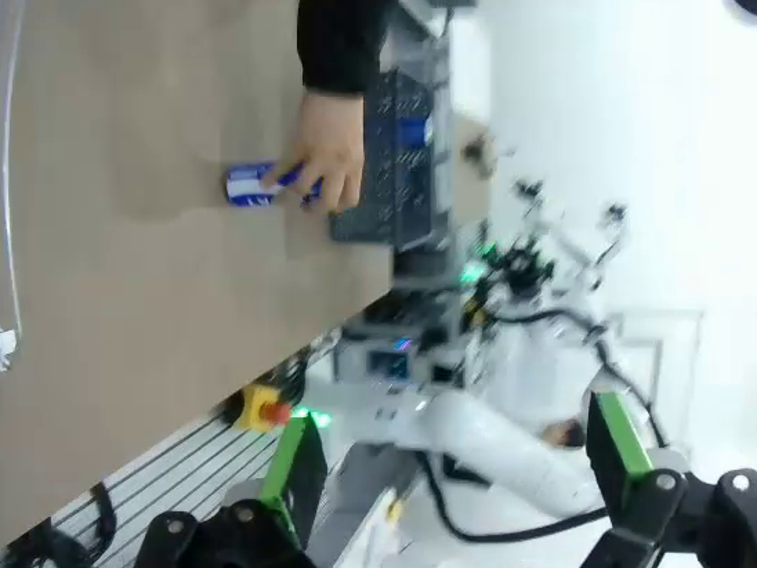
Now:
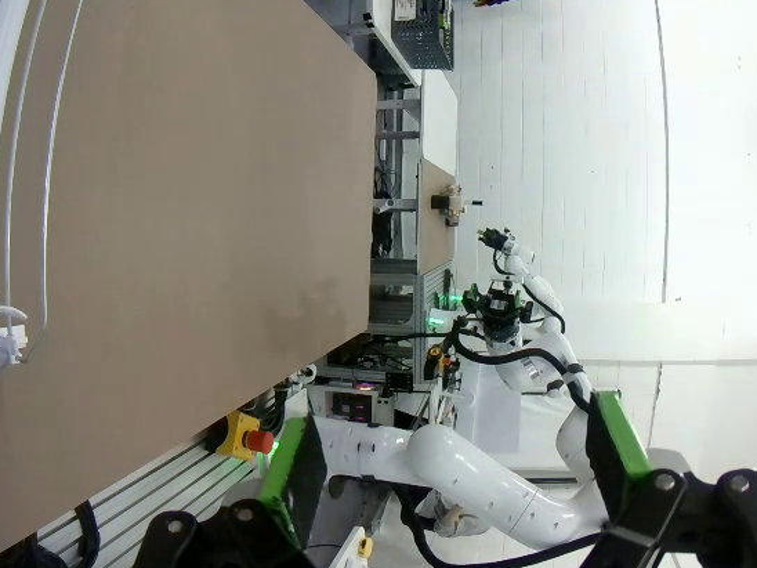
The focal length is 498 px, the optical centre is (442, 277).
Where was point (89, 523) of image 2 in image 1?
[105, 505]
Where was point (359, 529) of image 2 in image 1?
[387, 494]
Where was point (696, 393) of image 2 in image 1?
[737, 345]
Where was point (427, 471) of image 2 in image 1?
[446, 440]
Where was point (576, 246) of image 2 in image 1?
[614, 195]
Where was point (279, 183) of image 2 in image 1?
[279, 155]
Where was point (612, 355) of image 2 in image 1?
[652, 306]
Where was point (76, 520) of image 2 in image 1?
[93, 502]
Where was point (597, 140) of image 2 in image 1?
[632, 86]
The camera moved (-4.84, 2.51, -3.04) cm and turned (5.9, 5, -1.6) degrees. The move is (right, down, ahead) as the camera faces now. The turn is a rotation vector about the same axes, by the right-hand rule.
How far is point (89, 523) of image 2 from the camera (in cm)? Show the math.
In image 1: (105, 505)
Lens distortion: too large to triangulate
Depth by eye ≈ 44.4 cm
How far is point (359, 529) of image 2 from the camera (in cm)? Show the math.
In image 1: (387, 494)
Lens distortion: too large to triangulate
Depth by eye ≈ 121.7 cm
